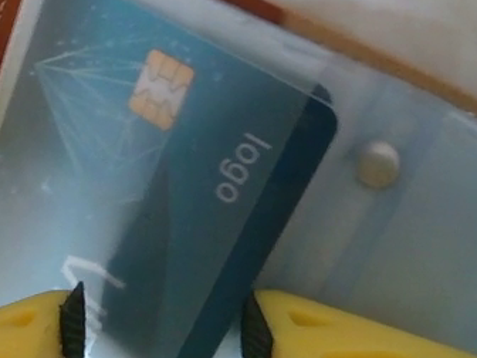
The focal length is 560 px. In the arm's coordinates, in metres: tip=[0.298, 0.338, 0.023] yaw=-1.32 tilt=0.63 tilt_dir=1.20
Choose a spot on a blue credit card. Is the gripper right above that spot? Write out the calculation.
Blue credit card: at (132, 145)
Going straight down, the gripper lands at: (163, 317)
Error right in the image ≈ -0.006 m
Error up in the image ≈ 0.028 m
Image right, in the arm's axes = (cos(yaw), sin(yaw)) = (cos(-1.32), sin(-1.32)) = (0.248, -0.969)
Image up, in the arm's axes = (-sin(yaw), cos(yaw)) = (0.969, 0.248)
Move = error right * image right + error up * image up = -0.006 * (0.248, -0.969) + 0.028 * (0.969, 0.248) = (0.026, 0.013) m
New position = tip + move = (0.298, 0.338) + (0.026, 0.013) = (0.324, 0.351) m
Distance to move = sqrt(0.026^2 + 0.013^2) = 0.029 m
Lined up (within 0.02 m)? 0.029 >= 0.02, so no
